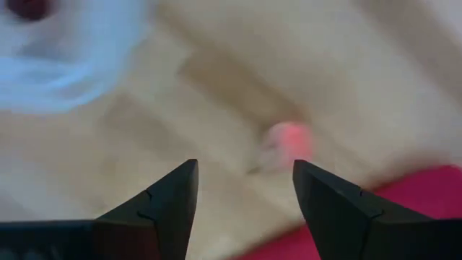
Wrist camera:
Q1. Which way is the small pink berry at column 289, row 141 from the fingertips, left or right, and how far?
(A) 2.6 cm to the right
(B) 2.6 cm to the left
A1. A

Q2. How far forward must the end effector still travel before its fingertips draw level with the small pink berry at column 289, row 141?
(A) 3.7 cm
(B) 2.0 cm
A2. A

